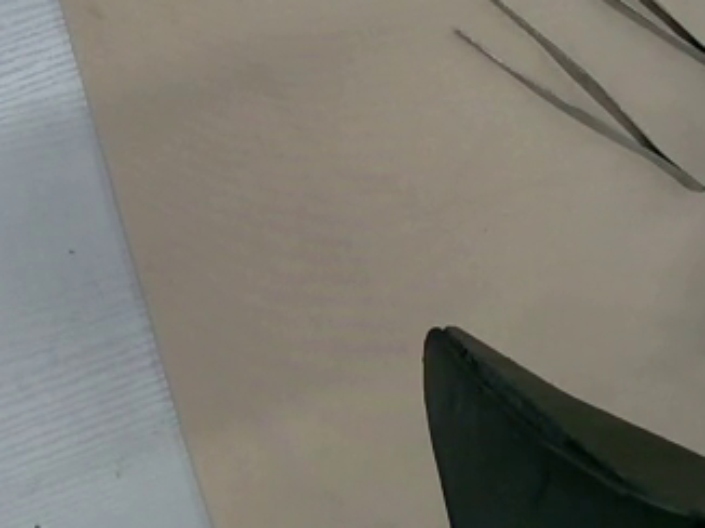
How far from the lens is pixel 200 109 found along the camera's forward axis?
32.8 cm

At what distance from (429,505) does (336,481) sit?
46 millimetres

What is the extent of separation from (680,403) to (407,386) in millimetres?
138

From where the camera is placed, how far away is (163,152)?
326 mm

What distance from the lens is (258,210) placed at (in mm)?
342

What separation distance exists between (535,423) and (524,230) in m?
0.287

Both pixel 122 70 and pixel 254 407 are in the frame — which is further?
pixel 254 407

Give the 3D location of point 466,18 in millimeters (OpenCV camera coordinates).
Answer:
(46, -101, 359)

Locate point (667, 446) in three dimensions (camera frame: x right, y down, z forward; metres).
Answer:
(0.034, 0.020, 0.099)

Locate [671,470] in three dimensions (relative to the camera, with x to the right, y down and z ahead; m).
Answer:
(0.031, 0.020, 0.090)

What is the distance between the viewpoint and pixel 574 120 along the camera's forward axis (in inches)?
15.04

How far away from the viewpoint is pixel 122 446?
0.340 meters

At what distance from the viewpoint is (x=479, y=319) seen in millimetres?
383

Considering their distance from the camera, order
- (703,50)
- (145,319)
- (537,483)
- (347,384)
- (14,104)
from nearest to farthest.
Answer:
(537,483), (14,104), (145,319), (347,384), (703,50)

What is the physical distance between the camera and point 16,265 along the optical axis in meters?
0.314

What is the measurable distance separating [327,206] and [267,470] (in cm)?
11.5

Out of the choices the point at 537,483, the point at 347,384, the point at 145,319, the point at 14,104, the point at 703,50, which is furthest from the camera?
the point at 703,50

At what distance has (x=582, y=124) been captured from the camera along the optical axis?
0.384 m

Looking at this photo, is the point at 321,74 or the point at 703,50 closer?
the point at 321,74

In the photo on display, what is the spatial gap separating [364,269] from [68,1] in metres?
0.160

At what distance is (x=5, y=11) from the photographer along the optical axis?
0.299 m

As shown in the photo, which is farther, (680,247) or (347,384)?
(680,247)
